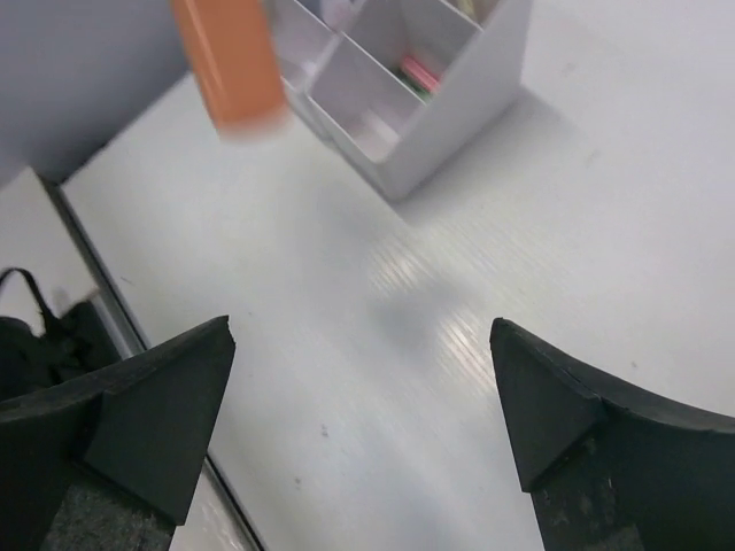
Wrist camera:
[request] How far from point (446, 148) is point (372, 47) (inches)?
[reply] 3.9 inches
[request] Can you tell if point (397, 35) is more than 28 inches away from the camera?
[reply] no
[request] the camera and point (182, 100) more than 30 inches apart?
[reply] no
[request] i need the depth for point (671, 521)
Answer in inches.
[reply] 2.4 inches
[request] From where this photo was taken, how far away is point (571, 518) (inches)?
[reply] 3.4 inches
